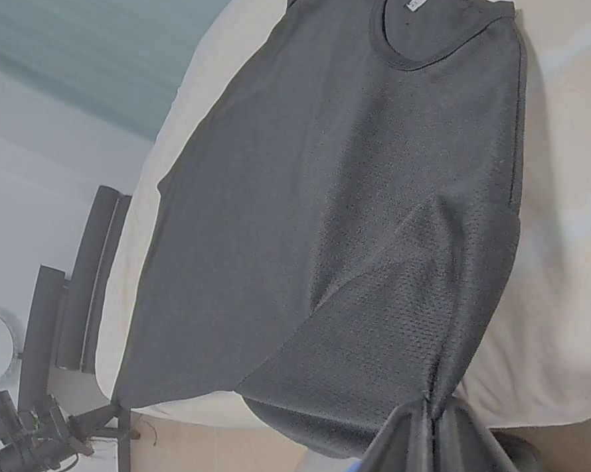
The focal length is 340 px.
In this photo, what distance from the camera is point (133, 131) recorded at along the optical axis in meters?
2.69

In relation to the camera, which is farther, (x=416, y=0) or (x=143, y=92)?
(x=143, y=92)

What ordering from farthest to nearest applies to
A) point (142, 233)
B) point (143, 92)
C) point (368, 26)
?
point (143, 92) → point (142, 233) → point (368, 26)

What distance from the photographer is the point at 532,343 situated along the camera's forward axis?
0.10m

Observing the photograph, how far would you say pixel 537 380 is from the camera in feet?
0.34

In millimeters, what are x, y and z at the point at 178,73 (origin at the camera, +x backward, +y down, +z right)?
(-2130, -996, -792)

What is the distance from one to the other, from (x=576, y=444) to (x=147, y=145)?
3042 millimetres

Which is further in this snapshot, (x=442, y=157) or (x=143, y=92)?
(x=143, y=92)

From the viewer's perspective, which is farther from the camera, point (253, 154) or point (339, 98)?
point (253, 154)

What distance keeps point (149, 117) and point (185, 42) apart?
0.79 meters

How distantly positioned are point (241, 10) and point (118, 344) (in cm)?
88.6

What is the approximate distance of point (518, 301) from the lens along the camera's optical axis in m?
0.11

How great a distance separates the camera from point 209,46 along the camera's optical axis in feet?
3.66

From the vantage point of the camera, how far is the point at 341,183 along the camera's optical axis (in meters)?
0.19

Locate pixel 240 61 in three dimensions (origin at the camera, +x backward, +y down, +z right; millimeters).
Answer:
(-594, -304, -113)

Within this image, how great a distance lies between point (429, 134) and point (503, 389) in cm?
12.5

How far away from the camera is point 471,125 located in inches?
5.40

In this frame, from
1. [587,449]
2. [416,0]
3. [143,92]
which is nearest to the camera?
[416,0]

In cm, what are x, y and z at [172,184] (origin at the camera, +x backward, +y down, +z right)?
(-60.7, -8.5, -21.3)

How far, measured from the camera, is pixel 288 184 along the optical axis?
0.866 feet

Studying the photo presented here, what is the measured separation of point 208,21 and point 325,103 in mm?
1912

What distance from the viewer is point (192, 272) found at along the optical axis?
384 mm

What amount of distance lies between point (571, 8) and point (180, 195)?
1.698 ft
